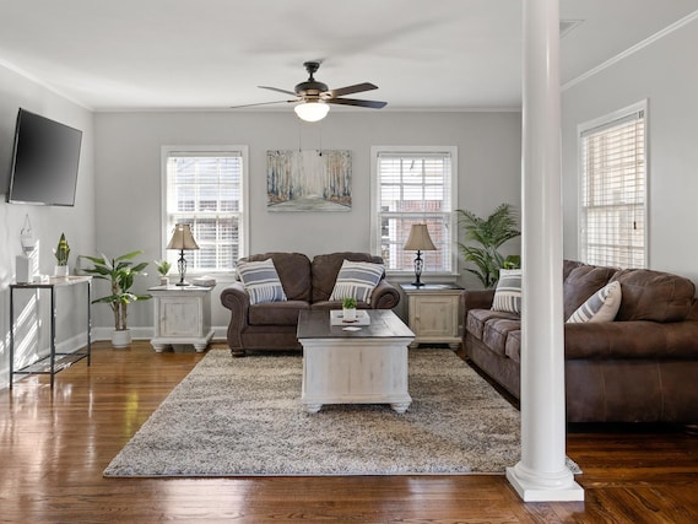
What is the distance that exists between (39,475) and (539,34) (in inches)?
128

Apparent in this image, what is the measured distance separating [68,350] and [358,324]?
3.44 meters

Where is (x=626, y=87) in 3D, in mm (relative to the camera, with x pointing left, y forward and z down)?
(-2194, 5013, -1379)

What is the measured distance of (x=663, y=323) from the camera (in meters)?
3.98

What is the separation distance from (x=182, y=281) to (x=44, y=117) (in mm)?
2153

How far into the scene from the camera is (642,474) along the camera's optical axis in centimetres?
325

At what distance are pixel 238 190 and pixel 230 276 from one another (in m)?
0.99

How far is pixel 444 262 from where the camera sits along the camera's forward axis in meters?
7.32

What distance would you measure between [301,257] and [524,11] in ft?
14.2

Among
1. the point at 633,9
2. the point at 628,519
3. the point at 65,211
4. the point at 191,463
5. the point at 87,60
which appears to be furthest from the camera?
the point at 65,211

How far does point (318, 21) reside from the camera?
4.13m

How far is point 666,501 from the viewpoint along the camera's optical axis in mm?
2915

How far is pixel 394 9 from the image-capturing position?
3.93 metres

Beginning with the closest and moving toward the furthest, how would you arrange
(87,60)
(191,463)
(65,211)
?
(191,463)
(87,60)
(65,211)

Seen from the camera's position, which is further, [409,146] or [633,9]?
[409,146]

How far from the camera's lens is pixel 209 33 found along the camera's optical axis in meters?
4.39

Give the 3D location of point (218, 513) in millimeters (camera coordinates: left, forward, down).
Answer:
(572, 2736, 1106)

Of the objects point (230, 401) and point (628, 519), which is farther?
point (230, 401)

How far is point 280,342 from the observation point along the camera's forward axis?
616cm

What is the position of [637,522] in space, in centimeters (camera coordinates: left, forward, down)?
(-123, 269, 111)

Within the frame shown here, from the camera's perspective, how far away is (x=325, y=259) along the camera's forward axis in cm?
689

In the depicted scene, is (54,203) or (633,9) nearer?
(633,9)

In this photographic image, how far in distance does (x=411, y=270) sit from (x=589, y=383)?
11.7ft
